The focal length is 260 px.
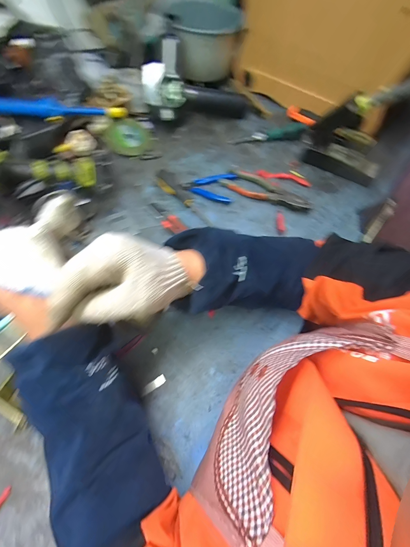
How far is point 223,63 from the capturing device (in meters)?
0.702

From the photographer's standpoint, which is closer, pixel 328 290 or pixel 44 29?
pixel 328 290

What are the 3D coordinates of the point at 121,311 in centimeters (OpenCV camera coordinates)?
(-7.6, 3.5, 23.6)

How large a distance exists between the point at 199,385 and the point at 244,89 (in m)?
0.776

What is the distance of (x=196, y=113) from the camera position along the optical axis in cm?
65.3

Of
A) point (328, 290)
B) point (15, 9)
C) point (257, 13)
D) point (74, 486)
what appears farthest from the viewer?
point (257, 13)

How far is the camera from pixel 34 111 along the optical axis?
0.516m

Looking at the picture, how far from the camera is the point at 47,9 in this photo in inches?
22.17

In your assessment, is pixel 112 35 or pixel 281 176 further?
pixel 112 35

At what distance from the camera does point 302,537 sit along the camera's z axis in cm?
13.0

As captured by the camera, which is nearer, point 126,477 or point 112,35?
point 126,477

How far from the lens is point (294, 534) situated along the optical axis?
0.431 feet

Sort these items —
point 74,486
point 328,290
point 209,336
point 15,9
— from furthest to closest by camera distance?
1. point 15,9
2. point 209,336
3. point 328,290
4. point 74,486

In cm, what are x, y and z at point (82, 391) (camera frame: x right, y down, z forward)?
(-11.8, 11.4, 25.0)

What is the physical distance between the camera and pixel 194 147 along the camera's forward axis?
2.044 ft

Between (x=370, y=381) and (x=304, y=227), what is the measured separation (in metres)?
0.374

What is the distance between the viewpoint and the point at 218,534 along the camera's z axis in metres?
0.190

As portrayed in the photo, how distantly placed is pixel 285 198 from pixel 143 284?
1.301ft

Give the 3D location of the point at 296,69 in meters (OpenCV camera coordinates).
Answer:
(0.231, -0.518, 0.656)

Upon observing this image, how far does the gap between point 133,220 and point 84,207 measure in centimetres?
9.4

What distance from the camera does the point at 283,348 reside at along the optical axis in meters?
0.261

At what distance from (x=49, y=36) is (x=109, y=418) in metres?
0.759

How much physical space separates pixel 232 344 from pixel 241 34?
77.5cm
